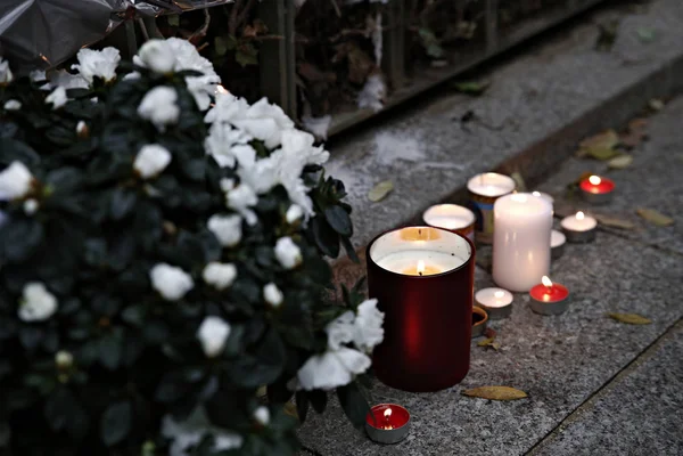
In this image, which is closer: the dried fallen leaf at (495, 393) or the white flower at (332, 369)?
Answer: The white flower is nearer the lens.
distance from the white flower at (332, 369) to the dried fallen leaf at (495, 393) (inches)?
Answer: Roughly 10.8in.
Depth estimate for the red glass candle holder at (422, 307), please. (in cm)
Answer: Estimated at 117.7cm.
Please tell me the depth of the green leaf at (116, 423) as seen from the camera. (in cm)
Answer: It's about 91.4cm away.
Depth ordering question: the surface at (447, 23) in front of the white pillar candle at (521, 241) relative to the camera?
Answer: no
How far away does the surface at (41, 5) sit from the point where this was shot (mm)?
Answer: Depth: 1133mm.
